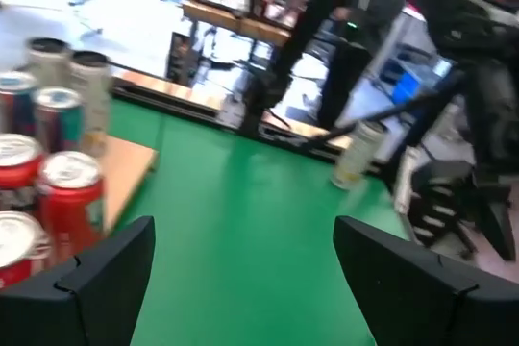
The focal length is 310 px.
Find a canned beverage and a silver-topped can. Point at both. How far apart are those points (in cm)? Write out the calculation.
Canned beverage: at (71, 185), depth ≈ 29.2 cm
Silver-topped can: at (47, 49), depth ≈ 43.1 cm
Gap across the image ≈ 21.1 cm
Depth gap = 43.1 − 29.2 = 13.9 cm
Straight-line distance = √(gap across the image² + depth gap²) = √(21.1² + 13.9²) = 25.3 cm
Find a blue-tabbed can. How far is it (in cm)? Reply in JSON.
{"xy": [61, 121], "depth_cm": 37.5}
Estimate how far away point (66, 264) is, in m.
0.070
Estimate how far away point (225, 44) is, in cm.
348.3
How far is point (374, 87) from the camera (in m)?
4.200
